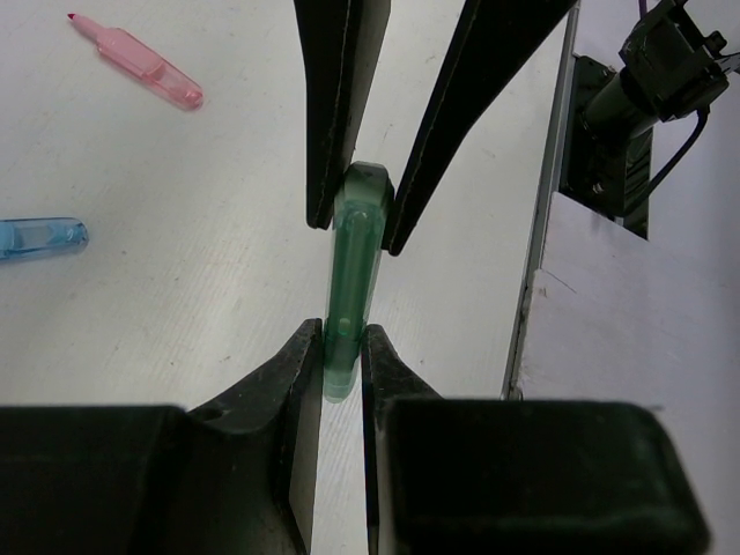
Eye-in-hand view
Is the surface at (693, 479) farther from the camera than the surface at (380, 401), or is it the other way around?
the surface at (693, 479)
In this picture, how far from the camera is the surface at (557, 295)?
about 39.8 centimeters
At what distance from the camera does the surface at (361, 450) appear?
about 30.5 centimeters
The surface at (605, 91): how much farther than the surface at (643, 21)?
about 6.6 centimeters
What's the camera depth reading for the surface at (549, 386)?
about 36.4 centimeters
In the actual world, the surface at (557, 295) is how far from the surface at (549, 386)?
about 8.3 centimeters
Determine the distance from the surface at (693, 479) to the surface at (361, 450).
about 29.6 centimeters
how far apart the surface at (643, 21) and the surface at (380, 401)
about 45.6 centimeters
